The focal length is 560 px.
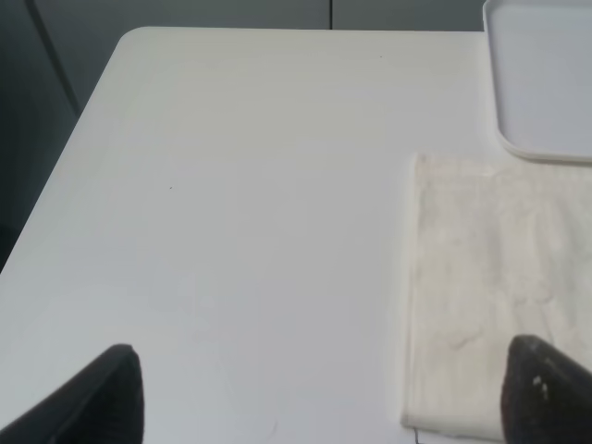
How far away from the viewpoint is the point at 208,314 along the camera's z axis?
1.436 ft

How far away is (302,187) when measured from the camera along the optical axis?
1.703 feet

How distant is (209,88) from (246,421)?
0.364 metres

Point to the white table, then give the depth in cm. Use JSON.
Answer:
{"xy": [231, 185], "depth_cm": 52.1}

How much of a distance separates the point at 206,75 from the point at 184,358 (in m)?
0.335

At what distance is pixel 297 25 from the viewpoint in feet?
2.504

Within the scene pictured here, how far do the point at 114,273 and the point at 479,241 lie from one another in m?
0.303

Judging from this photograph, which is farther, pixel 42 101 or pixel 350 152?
pixel 42 101

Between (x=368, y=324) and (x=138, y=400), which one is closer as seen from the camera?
(x=138, y=400)

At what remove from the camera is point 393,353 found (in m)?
0.416

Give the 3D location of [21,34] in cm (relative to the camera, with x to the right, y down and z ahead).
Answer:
(-39.0, -26.7, 79.0)

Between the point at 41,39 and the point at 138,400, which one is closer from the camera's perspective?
the point at 138,400

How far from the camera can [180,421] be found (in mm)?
387

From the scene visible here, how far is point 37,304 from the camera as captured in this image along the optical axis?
0.445m

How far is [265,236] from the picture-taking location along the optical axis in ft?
1.587

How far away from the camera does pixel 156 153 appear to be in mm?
548

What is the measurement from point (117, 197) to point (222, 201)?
9.6cm

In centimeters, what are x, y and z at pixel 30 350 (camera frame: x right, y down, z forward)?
(-20.1, 9.2, 42.1)
